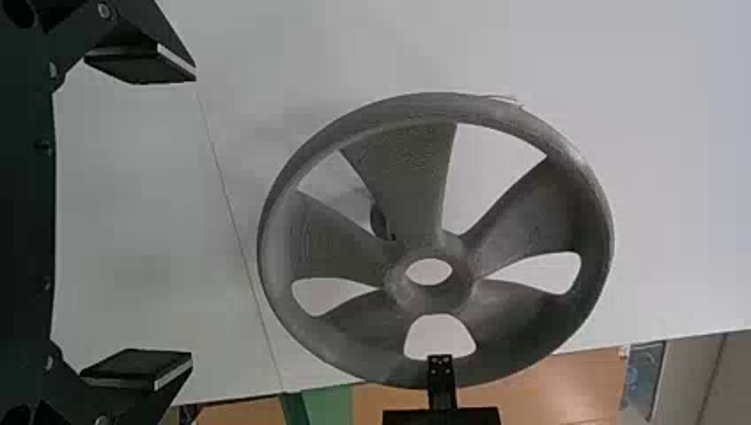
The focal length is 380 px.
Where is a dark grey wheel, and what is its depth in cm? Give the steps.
Pixel: (548, 216)
Endpoints: (259, 240), (611, 240)
Apparent size = 611 - 259 = 352 px
Actual size ≈ 26.7 cm
Depth = focal length · actual size / apparent size = 380 · 26.7 / 352 = 28.8 cm
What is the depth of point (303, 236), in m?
0.33
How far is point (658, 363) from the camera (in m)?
1.55
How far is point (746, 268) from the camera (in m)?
0.53
